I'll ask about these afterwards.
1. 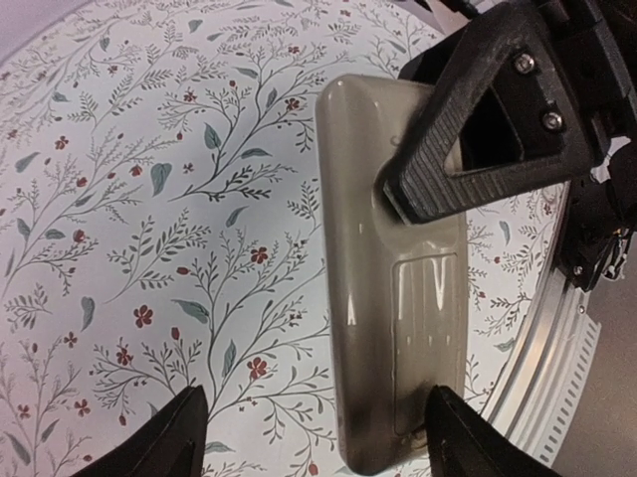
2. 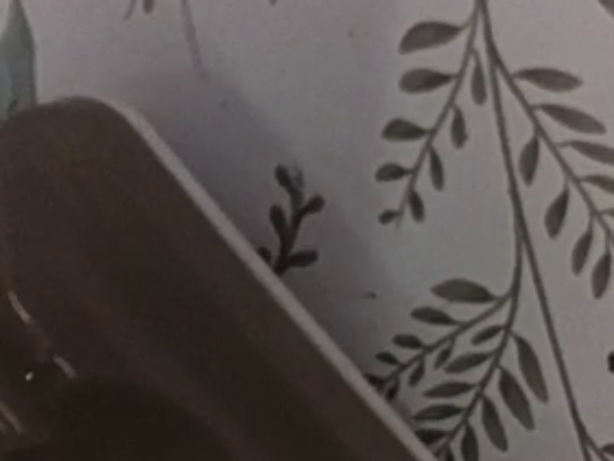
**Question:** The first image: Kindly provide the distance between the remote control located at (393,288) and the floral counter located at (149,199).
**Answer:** 245 mm

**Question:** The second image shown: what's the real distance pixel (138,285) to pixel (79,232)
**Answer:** 9 mm

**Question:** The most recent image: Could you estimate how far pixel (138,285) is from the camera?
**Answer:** 78 mm

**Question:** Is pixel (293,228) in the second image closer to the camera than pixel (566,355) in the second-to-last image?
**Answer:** Yes

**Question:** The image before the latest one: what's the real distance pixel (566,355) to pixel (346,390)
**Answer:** 340 mm

